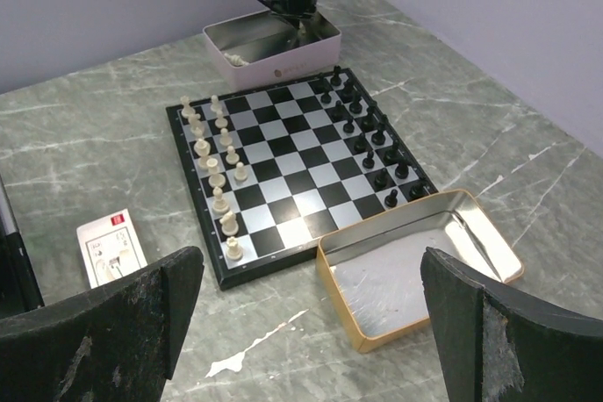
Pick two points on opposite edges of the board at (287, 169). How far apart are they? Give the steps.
Real size ≈ 28.1 cm
Opposite edges: (192, 199), (398, 136)
Apparent size = √((398 − 192)² + (199 − 136)²) = 215 px
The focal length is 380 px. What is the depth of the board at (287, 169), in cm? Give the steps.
Depth = focal length × real size / apparent size = 380 × 28.1 / 215 = 49.7 cm
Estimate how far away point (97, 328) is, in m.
0.082
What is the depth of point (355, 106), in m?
0.541
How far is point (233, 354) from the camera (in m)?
0.367
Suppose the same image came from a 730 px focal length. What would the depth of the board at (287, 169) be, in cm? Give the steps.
Depth = focal length × real size / apparent size = 730 × 28.1 / 215 = 95.4 cm
